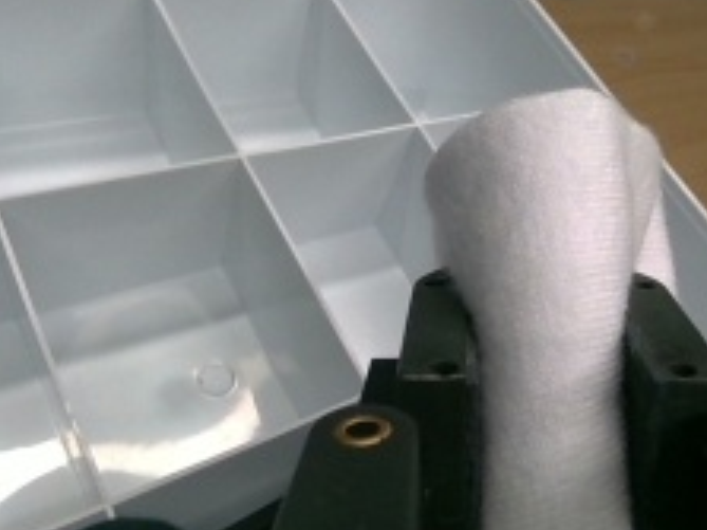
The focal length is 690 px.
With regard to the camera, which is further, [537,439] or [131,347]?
[131,347]

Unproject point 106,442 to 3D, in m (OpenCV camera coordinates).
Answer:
(-0.077, 0.057, 0.232)

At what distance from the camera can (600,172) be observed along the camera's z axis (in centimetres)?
8.9

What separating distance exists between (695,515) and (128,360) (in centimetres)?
20.9

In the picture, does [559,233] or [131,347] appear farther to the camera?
[131,347]

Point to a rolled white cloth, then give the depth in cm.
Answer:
(550,287), 8.6 cm

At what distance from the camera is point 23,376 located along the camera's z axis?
0.24 m

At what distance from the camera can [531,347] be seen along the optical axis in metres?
0.09

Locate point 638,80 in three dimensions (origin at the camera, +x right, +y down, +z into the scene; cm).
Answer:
(19.7, -12.8, 45.3)

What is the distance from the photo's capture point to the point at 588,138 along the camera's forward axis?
90mm

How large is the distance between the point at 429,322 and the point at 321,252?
0.20m

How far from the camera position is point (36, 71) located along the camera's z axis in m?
0.27

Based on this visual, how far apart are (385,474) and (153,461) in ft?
0.60

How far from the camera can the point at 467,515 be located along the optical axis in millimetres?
78

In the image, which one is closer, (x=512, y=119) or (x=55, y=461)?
(x=512, y=119)

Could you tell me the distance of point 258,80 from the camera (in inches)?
12.40

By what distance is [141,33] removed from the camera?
0.28 meters

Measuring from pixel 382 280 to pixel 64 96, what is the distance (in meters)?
0.14
